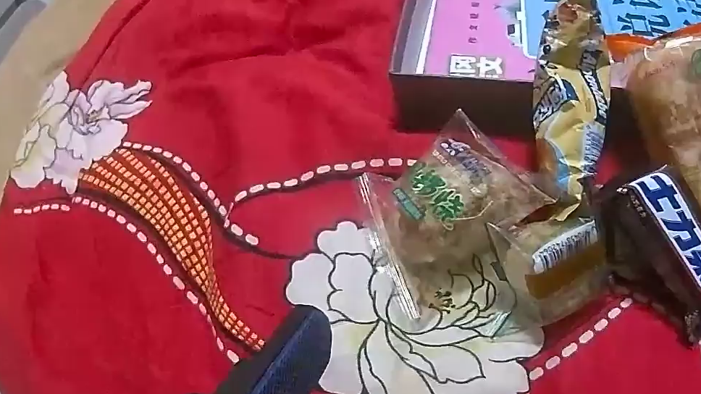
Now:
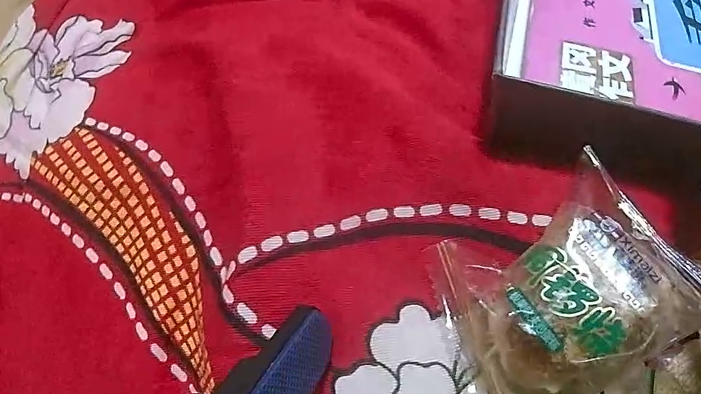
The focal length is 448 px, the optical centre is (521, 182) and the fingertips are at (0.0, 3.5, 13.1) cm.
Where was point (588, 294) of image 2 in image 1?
[439, 183]
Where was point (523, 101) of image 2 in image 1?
[414, 88]
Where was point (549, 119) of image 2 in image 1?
[435, 98]
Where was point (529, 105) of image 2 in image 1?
[419, 90]
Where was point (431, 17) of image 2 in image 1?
[359, 52]
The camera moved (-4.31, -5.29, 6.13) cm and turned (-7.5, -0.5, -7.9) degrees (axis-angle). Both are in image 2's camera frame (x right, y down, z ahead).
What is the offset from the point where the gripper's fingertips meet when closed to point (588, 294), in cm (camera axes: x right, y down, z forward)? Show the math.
Same point in image 1: (439, 183)
Lens distortion: small
With the camera's turn undone = (439, 183) rotated by (7.5, 0.5, 7.9) degrees = (447, 113)
Parallax in y = 113 - 294 = -181 px
Pixels from centre = 113 - 182 = -69 px
Depth = (focal length · move down - pixels from centre · move ahead) / parallax = (448 · (-5.29) - (-69) · 6.13) / (-181) = (-2369.92 - (-422.97)) / (-181) = -1946.95 / (-181) = 10.8 cm
Right of the camera = (x - centre x) · depth / focal length = (588 - 521) · 10.8 / 448 = 1.6 cm
Down from the camera = (y - centre y) · depth / focal length = (294 - 182) · 10.8 / 448 = 2.7 cm
Offset = (right, down, depth) - fingertips = (1.6, 2.7, 10.8) - (0.0, 3.5, 13.1) = (1.6, -0.8, -2.3) cm
Between the fingers? maybe
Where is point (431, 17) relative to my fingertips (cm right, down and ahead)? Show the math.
Same point in image 1: (359, 52)
Lens distortion: too large to triangulate
Depth ≈ 17.6 cm
Right of the camera ≈ -3.8 cm
Down from the camera ≈ -6.9 cm
Offset = (right, down, depth) - fingertips = (-3.8, -6.9, 17.6) - (0.0, 3.5, 13.1) = (-3.8, -10.4, 4.5) cm
Between the fingers? no
